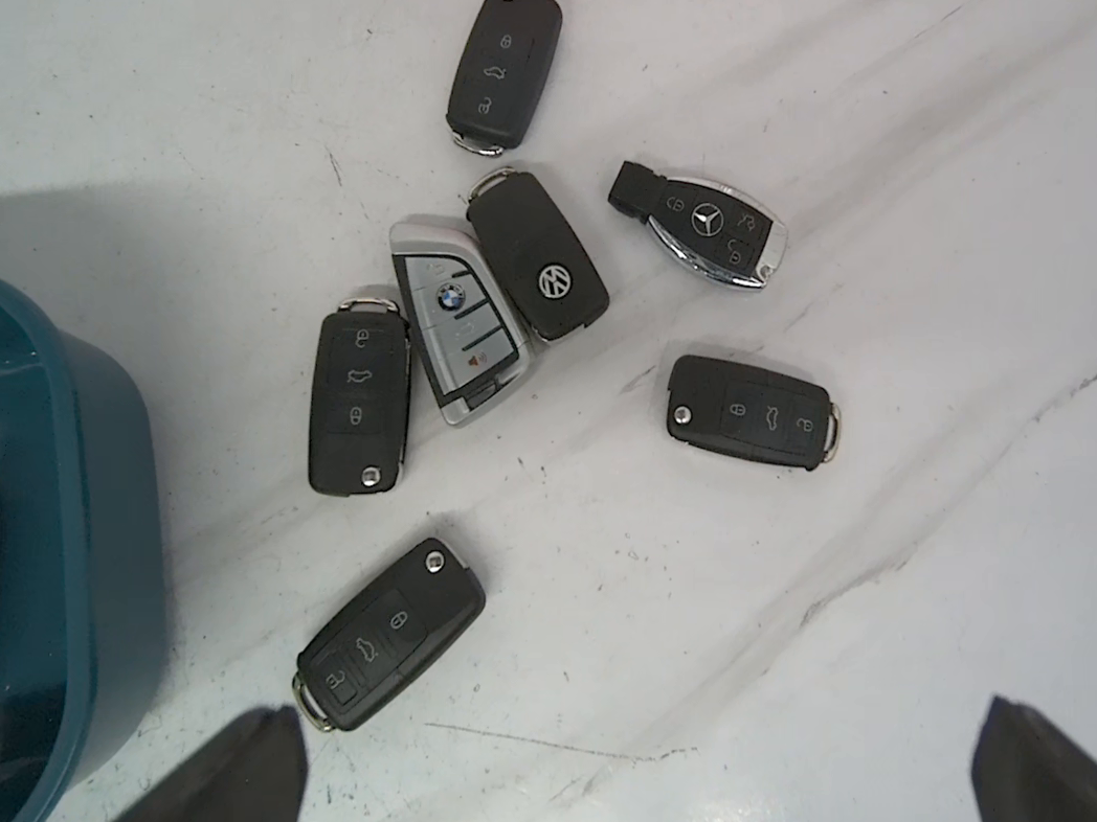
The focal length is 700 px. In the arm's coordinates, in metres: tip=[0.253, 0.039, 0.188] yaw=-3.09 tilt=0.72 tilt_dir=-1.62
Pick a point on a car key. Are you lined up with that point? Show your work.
Car key: at (408, 615)
Where the gripper would land if lowered vertically: (604, 615)
Offset right in the image ≈ -0.068 m
Offset up in the image ≈ 0.002 m
Image right, in the arm's axes = (cos(yaw), sin(yaw)) = (cos(-3.09), sin(-3.09)) = (-0.999, -0.052)
Image up, in the arm's axes = (-sin(yaw), cos(yaw)) = (0.052, -0.999)
Move = offset right × image right + offset up × image up = -0.068 × (-0.999, -0.052) + 0.002 × (0.052, -0.999) = (0.068, 0.002) m
Target = tip + move = (0.253, 0.039) + (0.068, 0.002) = (0.321, 0.041) m
Length of the move = √(0.068² + 0.002²) = 0.068 m
Lined up (within 0.02 m)? 0.068 ≥ 0.02, so no
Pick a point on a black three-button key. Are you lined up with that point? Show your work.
Black three-button key: at (360, 406)
Where the gripper would land if lowered vertically: (604, 615)
Offset right in the image ≈ -0.091 m
Offset up in the image ≈ 0.068 m
Image right, in the arm's axes = (cos(yaw), sin(yaw)) = (cos(-3.09), sin(-3.09)) = (-0.999, -0.052)
Image up, in the arm's axes = (-sin(yaw), cos(yaw)) = (0.052, -0.999)
Move = offset right × image right + offset up × image up = -0.091 × (-0.999, -0.052) + 0.068 × (0.052, -0.999) = (0.094, -0.063) m
Target = tip + move = (0.253, 0.039) + (0.094, -0.063) = (0.347, -0.024) m
Length of the move = √(0.094² + (-0.063)²) = 0.113 m
Lined up (within 0.02 m)? 0.113 ≥ 0.02, so no
